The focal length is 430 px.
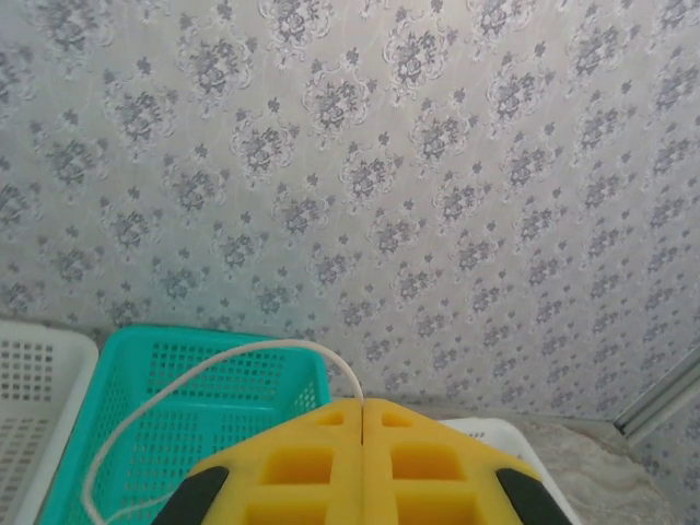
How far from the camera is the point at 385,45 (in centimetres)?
39.6

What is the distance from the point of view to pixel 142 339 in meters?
0.515

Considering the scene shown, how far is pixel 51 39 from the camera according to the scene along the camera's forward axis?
355mm

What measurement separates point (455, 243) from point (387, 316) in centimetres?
14.3

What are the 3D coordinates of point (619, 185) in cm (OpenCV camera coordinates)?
(32.8, -9.7, 52.8)

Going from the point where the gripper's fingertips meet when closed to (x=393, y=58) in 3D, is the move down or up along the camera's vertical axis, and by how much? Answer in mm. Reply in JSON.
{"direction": "up", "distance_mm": 228}

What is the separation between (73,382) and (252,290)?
222mm

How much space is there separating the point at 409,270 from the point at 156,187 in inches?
12.34

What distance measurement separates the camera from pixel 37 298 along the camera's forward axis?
50.4 cm

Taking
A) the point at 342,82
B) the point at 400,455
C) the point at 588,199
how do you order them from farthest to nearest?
the point at 588,199, the point at 342,82, the point at 400,455

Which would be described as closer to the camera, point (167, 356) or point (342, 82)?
point (342, 82)

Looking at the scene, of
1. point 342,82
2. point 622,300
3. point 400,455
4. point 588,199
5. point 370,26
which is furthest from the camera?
point 622,300

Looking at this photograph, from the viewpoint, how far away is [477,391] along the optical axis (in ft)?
2.448

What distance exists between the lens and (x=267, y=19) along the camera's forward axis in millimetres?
369

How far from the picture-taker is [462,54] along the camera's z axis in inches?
16.11

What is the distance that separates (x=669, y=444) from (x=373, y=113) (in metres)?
0.855

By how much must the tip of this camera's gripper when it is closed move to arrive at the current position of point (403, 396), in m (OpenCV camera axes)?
(0.079, 0.191, 0.633)

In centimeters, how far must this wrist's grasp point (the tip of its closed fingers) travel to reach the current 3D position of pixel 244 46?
37.9

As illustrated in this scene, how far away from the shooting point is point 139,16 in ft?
1.164

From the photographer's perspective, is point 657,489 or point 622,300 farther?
point 657,489

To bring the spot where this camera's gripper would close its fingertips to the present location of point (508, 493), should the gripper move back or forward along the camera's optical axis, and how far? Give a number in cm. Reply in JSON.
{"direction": "back", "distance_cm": 3.6}

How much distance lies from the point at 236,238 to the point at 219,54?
7.75 inches

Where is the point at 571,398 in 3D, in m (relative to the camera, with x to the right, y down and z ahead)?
(0.411, 0.257, 0.809)

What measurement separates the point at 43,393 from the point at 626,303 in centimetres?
81.1

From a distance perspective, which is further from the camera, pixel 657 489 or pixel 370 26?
pixel 657 489

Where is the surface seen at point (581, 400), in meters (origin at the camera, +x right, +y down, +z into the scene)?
(0.435, 0.265, 0.820)

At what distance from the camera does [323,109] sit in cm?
42.2
